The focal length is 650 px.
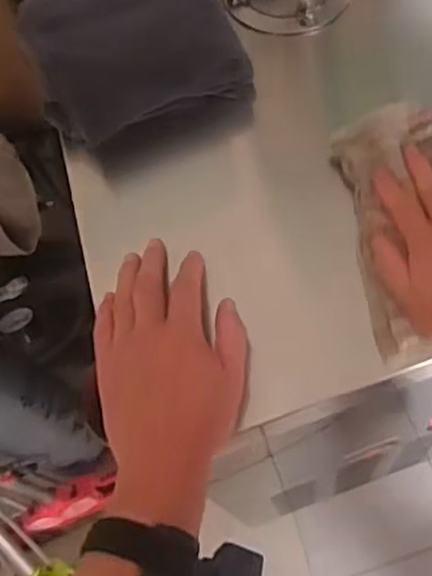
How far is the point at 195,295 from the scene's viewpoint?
515mm

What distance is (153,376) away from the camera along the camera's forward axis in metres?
0.47

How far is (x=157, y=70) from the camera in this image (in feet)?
1.91

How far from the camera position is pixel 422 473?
1.33 meters

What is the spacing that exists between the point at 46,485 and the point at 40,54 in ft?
2.91

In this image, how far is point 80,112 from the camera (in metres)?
0.55

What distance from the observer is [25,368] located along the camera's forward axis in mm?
1156

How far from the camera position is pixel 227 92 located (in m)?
0.60

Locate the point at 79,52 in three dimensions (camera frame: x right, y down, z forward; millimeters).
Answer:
(-121, -211, 569)

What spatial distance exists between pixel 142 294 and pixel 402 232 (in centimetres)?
21.1

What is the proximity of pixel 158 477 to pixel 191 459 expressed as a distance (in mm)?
25

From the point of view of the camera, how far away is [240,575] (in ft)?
1.41

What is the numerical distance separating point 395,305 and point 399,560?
37.42 inches

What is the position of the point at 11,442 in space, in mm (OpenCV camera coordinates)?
(-334, 243, 1188)

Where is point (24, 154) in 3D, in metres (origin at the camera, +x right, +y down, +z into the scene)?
(-0.237, -0.170, 0.824)

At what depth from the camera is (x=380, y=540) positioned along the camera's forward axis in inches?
51.60

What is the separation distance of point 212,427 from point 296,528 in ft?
3.07
